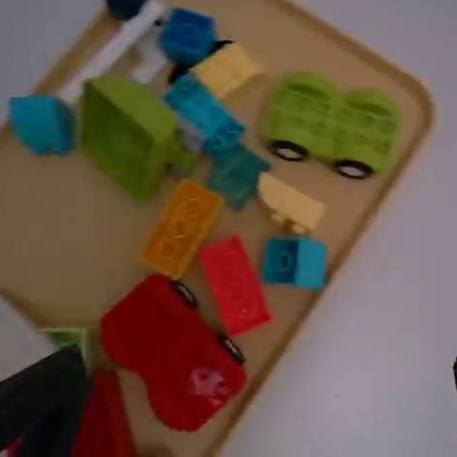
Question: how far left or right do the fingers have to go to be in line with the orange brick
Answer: 6.1 centimetres left

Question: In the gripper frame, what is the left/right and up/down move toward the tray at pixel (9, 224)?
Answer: 19.5 centimetres left, 4.9 centimetres down

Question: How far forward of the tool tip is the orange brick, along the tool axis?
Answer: 16.4 centimetres

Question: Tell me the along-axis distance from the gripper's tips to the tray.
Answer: 18.2 centimetres

